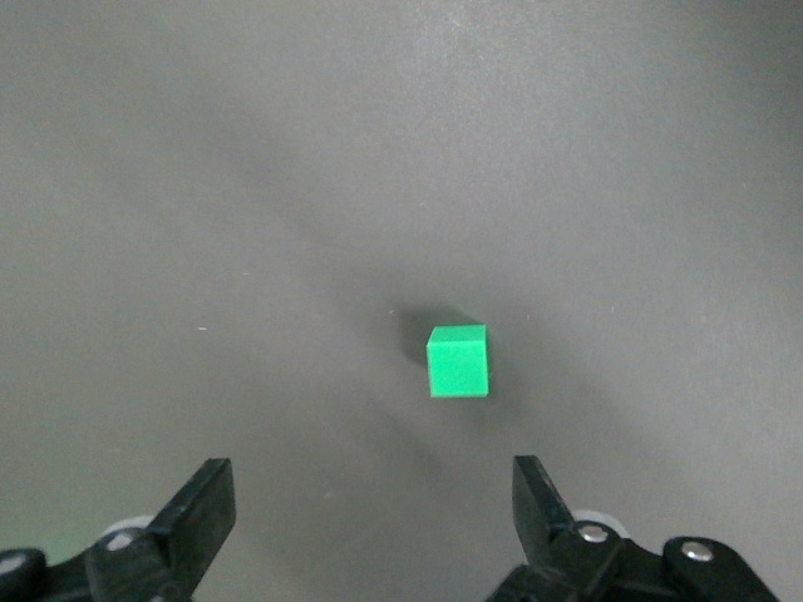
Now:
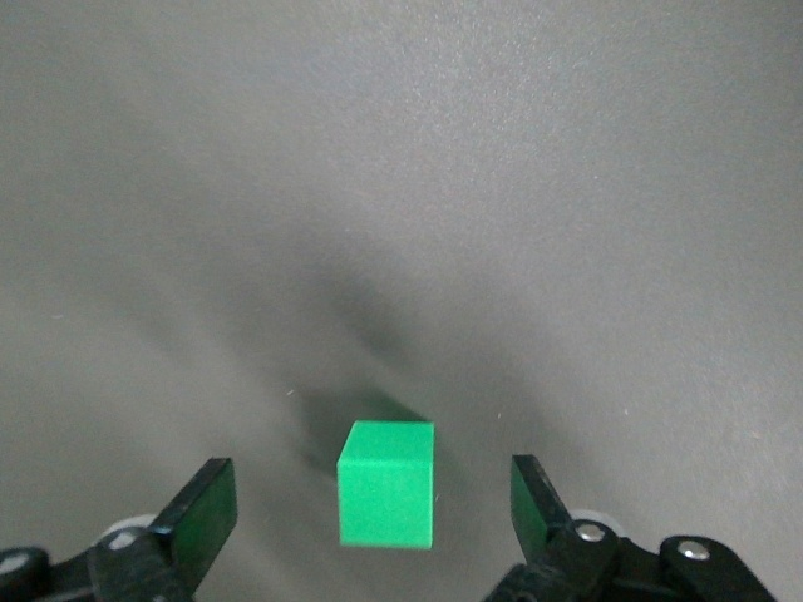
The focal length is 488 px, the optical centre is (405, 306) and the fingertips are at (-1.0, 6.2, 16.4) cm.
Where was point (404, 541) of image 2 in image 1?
[470, 392]
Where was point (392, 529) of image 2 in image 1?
[461, 384]
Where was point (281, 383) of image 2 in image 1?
[385, 306]
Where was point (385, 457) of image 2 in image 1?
[454, 341]
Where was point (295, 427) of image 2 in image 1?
[394, 332]
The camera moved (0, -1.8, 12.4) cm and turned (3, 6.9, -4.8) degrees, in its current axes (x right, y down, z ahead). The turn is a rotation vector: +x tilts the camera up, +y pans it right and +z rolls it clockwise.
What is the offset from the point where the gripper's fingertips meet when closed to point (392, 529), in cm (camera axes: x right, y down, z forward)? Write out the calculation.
In image 1: (461, 384)
Lens distortion: small
Corrected for the turn = (461, 384) rotated by (-3, -6.9, 4.8) degrees = (394, 412)
Disparity in y = 412 - 529 = -117 px
Pixels from centre = 412 - 306 = 106 px
Depth = (focal length · move down - pixels from centre · move ahead) / disparity = (488 · (-1.8) - 106 · 12.4) / (-117) = (-878.4 - 1314.4) / (-117) = -2192.8 / (-117) = 18.7 cm
Right of the camera = (x - centre x) · depth / focal length = (392 - 405) · 18.7 / 488 = -0.5 cm
Down from the camera = (y - centre y) · depth / focal length = (529 - 306) · 18.7 / 488 = 8.5 cm
From the fingertips = (right, down, depth) - fingertips = (-0.5, 8.5, 18.7) - (-1.0, 6.2, 16.4) = (0.5, 2.3, 2.3) cm
Between the fingers? no
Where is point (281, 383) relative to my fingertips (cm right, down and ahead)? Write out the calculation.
In image 1: (385, 306)
Lens distortion: small
Corrected for the turn = (385, 306) rotated by (-3, -6.9, 4.8) degrees = (325, 328)
Disparity in y = 328 - 383 = -55 px
Pixels from centre = 328 - 306 = 22 px
Depth = (focal length · move down - pixels from centre · move ahead) / disparity = (488 · (-1.8) - 22 · 12.4) / (-55) = (-878.4 - 272.8) / (-55) = -1151.2 / (-55) = 20.9 cm
Right of the camera = (x - centre x) · depth / focal length = (281 - 405) · 20.9 / 488 = -5.3 cm
Down from the camera = (y - centre y) · depth / focal length = (383 - 306) · 20.9 / 488 = 3.3 cm
From the fingertips = (right, down, depth) - fingertips = (-5.3, 3.3, 20.9) - (-1.0, 6.2, 16.4) = (-4.3, -2.9, 4.5) cm
Between the fingers? no
